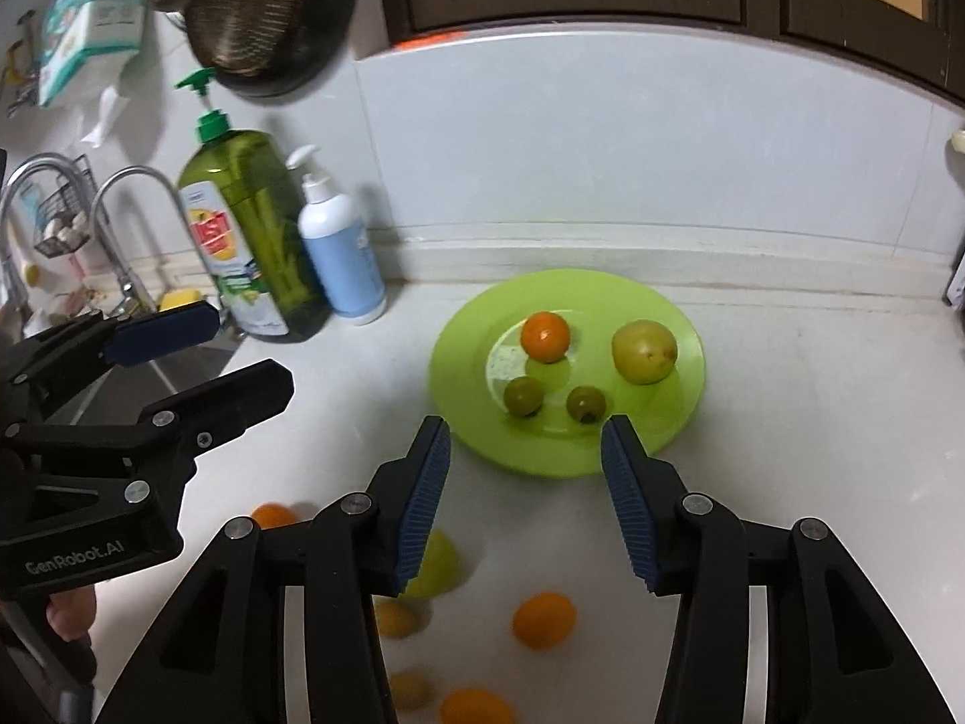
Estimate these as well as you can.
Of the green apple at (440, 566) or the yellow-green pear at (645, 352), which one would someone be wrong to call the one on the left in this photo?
the yellow-green pear

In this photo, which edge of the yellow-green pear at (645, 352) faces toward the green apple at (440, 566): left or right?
left

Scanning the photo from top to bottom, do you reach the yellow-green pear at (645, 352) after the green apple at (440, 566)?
no

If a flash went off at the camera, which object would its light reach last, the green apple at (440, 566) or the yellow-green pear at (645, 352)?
the yellow-green pear

